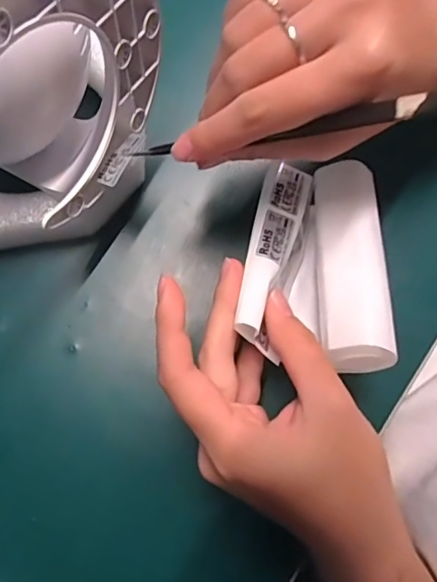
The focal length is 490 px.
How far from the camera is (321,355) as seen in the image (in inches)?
8.74

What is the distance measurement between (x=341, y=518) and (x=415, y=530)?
0.10m

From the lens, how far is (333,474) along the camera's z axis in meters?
0.21

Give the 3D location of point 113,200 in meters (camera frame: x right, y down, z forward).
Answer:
(-0.063, -0.055, 0.283)

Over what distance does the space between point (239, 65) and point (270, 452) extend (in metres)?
0.15

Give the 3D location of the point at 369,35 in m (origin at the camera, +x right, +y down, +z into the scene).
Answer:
(0.051, -0.089, 0.176)

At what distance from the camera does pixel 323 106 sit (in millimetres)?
188

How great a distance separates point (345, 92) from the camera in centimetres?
18.3

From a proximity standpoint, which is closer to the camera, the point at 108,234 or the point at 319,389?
the point at 319,389

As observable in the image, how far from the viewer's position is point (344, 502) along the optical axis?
0.21 metres

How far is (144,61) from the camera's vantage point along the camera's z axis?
0.23 metres

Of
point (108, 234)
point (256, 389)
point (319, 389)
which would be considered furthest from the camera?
point (108, 234)

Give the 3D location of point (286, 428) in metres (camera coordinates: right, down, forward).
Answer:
(0.026, 0.055, 0.207)

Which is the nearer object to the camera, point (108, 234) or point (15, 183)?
point (15, 183)

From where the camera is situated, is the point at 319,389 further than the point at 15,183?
No

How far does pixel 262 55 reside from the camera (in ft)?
0.61

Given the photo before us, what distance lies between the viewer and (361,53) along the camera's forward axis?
0.578 feet

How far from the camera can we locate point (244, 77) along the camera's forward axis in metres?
0.19

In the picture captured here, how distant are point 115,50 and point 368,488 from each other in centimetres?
21.6

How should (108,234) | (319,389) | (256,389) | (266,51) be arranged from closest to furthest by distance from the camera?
(266,51) < (319,389) < (256,389) < (108,234)

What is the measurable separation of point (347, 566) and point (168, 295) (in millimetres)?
135

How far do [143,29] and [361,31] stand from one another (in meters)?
0.10

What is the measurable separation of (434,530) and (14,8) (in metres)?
0.31
